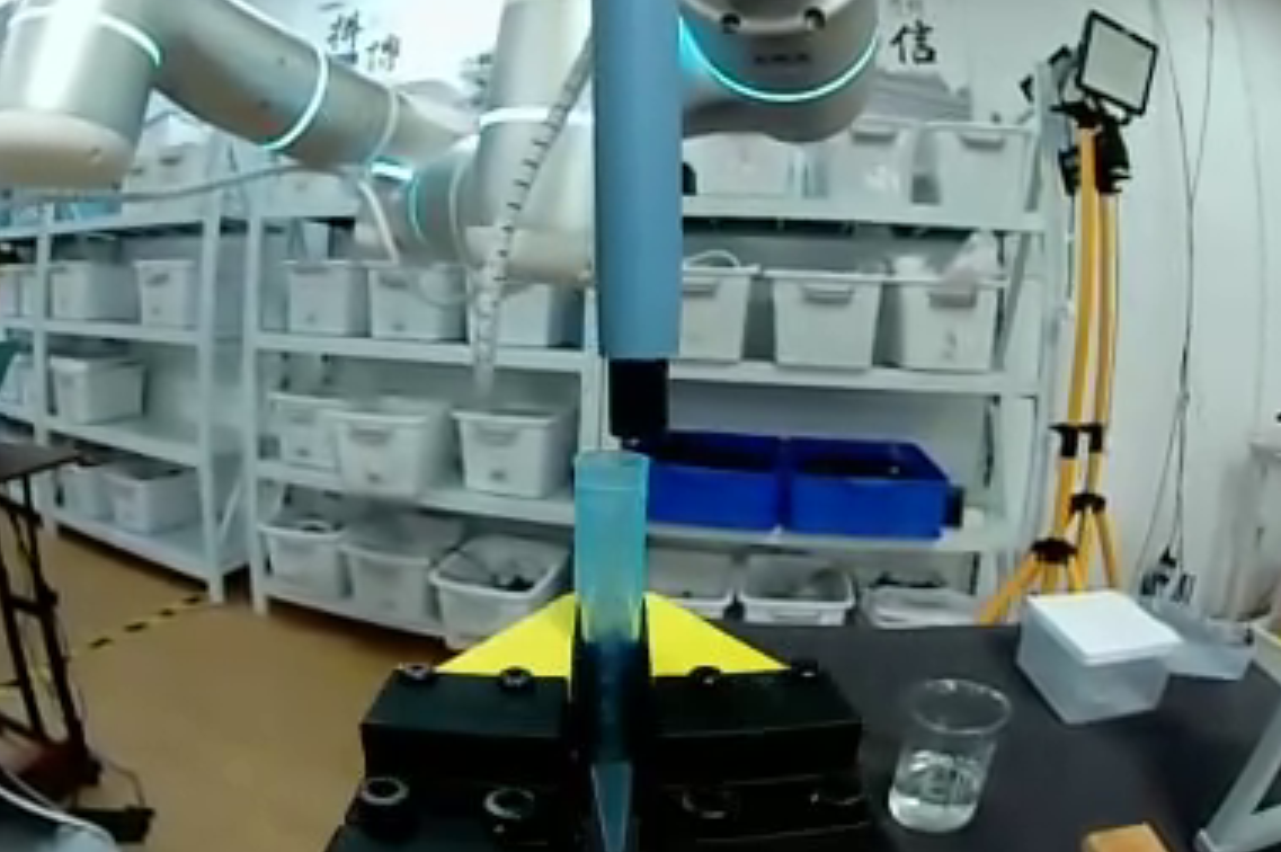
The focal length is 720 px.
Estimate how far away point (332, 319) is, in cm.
208.2
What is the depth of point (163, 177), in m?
2.282
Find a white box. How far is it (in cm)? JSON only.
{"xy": [515, 451], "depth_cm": 194.2}
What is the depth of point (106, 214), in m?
2.411
